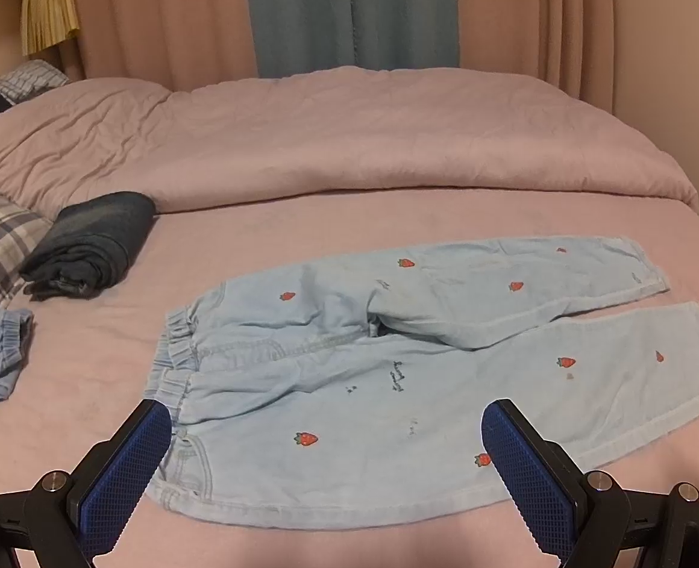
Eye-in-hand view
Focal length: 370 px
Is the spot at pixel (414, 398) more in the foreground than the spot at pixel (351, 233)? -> Yep.
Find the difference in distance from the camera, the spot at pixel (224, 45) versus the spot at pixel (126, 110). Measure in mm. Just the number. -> 200
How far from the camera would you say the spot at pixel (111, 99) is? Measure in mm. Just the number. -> 864
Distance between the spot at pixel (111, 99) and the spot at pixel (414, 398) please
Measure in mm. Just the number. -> 1164
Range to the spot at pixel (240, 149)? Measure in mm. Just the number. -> 660
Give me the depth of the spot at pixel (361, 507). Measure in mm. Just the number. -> 245
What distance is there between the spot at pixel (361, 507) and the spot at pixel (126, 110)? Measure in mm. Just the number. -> 1164
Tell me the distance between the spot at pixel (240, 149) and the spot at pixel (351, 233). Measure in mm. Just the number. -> 305
